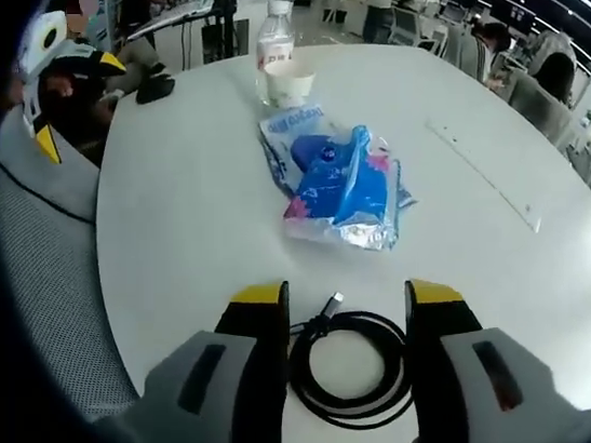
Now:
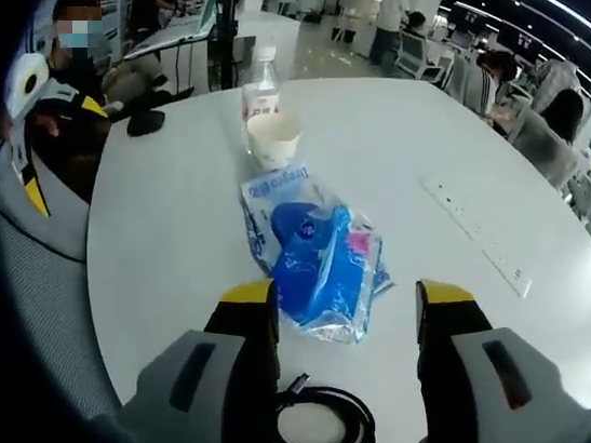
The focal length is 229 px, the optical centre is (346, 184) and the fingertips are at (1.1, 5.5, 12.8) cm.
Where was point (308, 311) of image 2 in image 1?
[340, 211]
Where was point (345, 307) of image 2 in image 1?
[375, 210]
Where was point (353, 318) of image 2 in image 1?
[384, 220]
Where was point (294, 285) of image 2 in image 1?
[321, 196]
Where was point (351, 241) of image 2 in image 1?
[371, 161]
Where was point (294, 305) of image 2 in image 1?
[324, 210]
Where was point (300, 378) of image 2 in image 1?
[333, 299]
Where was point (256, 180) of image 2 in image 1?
[274, 118]
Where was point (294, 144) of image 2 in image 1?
[309, 82]
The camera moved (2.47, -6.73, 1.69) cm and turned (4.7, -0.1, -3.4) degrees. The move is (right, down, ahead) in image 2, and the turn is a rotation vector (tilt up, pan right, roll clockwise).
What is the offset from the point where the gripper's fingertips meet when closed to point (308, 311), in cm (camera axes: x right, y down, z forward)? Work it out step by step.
Same point in image 1: (340, 211)
Lens distortion: too large to triangulate
Depth: about 16.2 cm
Right of the camera: about -3.1 cm
Down from the camera: about 10.2 cm
Offset = (right, down, depth) - fingertips = (-3.1, 10.2, 16.2) - (1.1, 5.5, 12.8) = (-4.2, 4.7, 3.4) cm
Would the fingertips close on that exact spot? no
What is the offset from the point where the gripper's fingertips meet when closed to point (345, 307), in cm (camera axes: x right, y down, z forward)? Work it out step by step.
Same point in image 1: (375, 210)
Lens distortion: too large to triangulate
Depth: about 18.0 cm
Right of the camera: about -0.1 cm
Down from the camera: about 10.7 cm
Offset = (right, down, depth) - fingertips = (-0.1, 10.7, 18.0) - (1.1, 5.5, 12.8) = (-1.2, 5.2, 5.2) cm
Would the fingertips close on that exact spot? no
